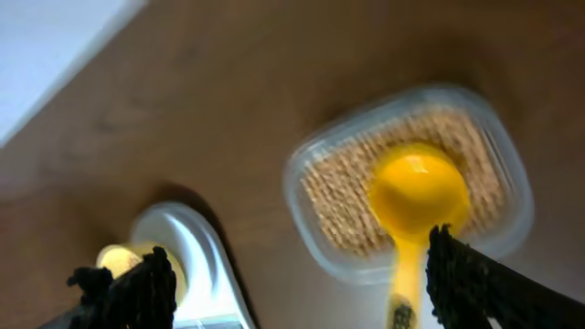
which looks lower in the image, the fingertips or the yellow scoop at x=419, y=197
the fingertips

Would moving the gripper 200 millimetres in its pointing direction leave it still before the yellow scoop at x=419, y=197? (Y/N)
N

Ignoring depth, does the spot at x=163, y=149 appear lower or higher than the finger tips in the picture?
higher

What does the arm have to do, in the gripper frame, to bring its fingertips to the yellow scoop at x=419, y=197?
right by 95 millimetres, then down by 43 millimetres, then forward by 117 millimetres

